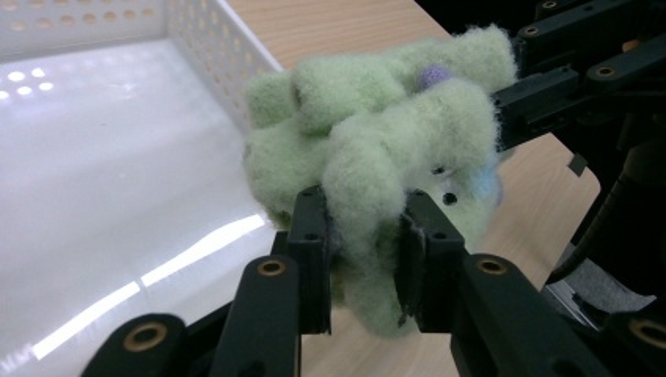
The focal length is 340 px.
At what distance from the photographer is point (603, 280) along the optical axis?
46.82 inches

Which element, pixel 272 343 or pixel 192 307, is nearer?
pixel 272 343

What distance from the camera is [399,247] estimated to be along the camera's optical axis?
0.087 m

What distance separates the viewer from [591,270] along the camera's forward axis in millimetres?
1187

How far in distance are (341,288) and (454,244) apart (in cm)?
3.8

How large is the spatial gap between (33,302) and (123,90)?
16.5 cm

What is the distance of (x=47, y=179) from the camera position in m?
0.214

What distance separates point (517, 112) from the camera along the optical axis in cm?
12.5

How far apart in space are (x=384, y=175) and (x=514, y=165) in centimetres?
38.4

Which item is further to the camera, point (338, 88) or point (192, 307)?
point (192, 307)

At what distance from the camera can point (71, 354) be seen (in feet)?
0.572

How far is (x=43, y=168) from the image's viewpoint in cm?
21.6

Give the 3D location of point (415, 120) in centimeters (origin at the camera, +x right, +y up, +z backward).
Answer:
(2.3, 1.9, -9.3)

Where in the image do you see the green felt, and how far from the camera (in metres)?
(369, 148), 0.080 metres

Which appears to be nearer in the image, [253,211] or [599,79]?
[599,79]

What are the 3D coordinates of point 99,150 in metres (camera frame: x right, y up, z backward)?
(-0.162, 0.026, -0.236)

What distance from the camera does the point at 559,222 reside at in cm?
37.8
